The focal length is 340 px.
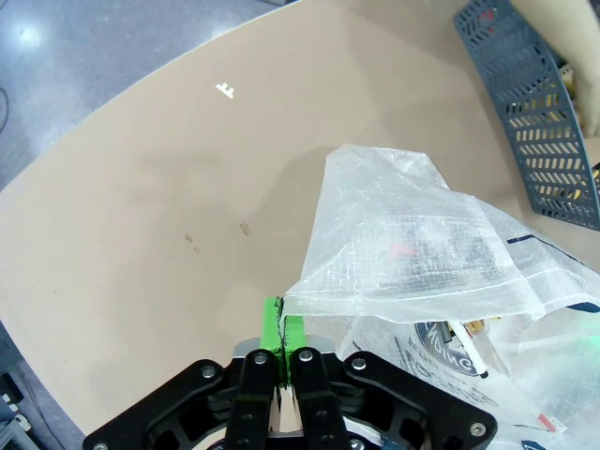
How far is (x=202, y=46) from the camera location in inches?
11.92

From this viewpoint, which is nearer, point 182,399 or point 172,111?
point 182,399

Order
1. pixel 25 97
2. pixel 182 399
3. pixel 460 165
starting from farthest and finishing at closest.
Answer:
pixel 25 97
pixel 460 165
pixel 182 399

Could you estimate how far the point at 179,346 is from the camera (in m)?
0.349

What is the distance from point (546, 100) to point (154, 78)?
0.385 m

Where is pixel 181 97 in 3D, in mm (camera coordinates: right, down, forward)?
(-119, -133, 309)

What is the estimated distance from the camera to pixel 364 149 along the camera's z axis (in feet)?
1.045

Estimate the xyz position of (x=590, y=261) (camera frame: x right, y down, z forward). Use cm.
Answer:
(45.2, 4.9, 38.7)

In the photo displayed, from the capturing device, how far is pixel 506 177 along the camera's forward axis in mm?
346

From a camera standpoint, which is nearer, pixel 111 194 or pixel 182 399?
pixel 182 399

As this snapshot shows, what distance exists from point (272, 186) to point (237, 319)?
0.475 feet

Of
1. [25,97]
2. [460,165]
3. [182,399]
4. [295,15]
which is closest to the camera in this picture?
[182,399]

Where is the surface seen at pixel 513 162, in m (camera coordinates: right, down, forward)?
(0.256, -0.080, 0.346)

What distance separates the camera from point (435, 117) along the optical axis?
33.2 cm

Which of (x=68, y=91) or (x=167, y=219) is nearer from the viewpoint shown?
(x=167, y=219)

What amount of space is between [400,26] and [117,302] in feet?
1.428

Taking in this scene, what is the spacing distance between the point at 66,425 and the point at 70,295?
1.686 meters

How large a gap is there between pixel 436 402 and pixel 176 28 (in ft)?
4.407

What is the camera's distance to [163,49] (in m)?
1.055

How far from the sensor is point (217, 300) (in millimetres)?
344

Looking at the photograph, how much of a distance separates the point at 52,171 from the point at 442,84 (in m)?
0.444

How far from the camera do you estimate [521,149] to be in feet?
1.049

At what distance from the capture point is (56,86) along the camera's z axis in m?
1.041
